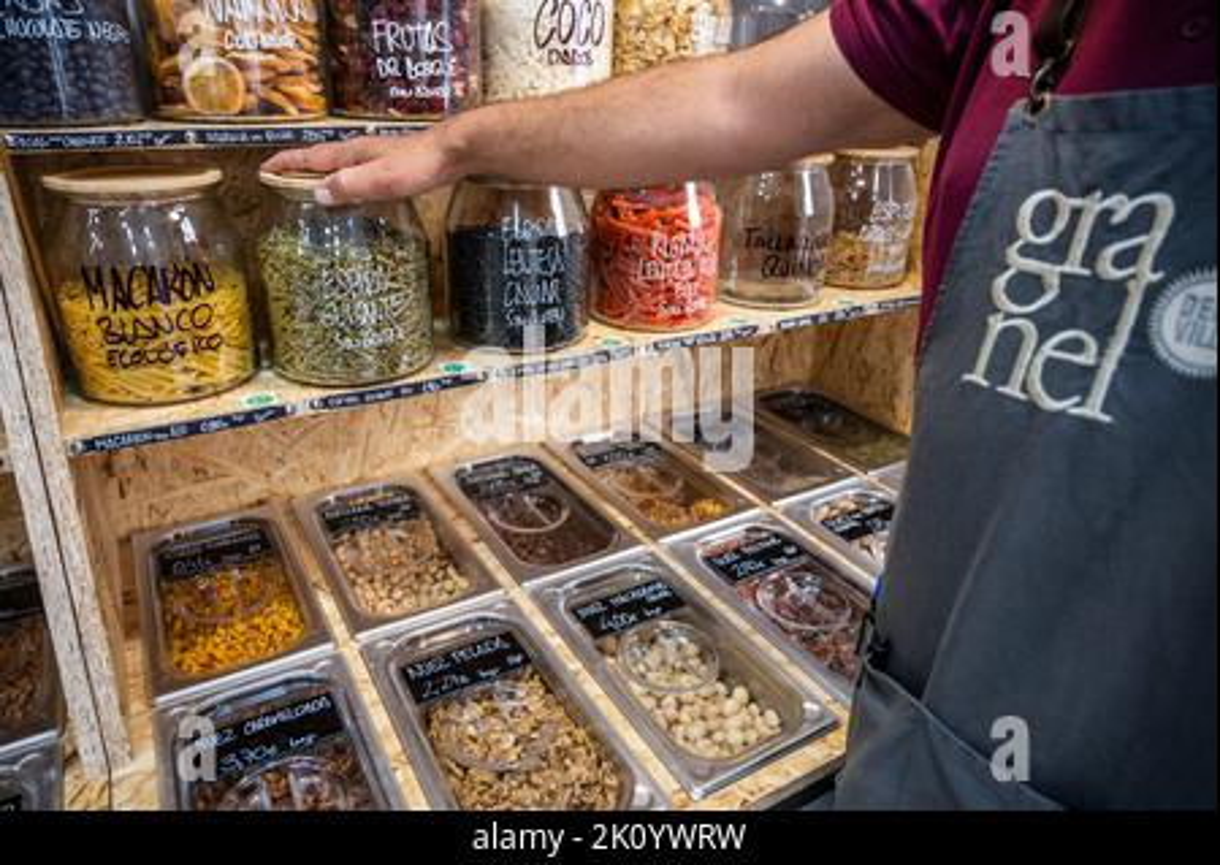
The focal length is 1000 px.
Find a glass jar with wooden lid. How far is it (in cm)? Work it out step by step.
Position in the image: (147, 286)
Endpoints: (109, 169), (185, 399)
Size in pixels = √((185 − 109)² + (399 − 169)²) = 242 px
Actual size ≈ 23.4 cm
Depth = focal length × actual size ÷ size in pixels = 1000 × 23.4 ÷ 242 = 96.7 cm
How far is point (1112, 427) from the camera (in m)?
0.757
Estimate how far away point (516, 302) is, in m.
1.146
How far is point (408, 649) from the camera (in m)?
1.240
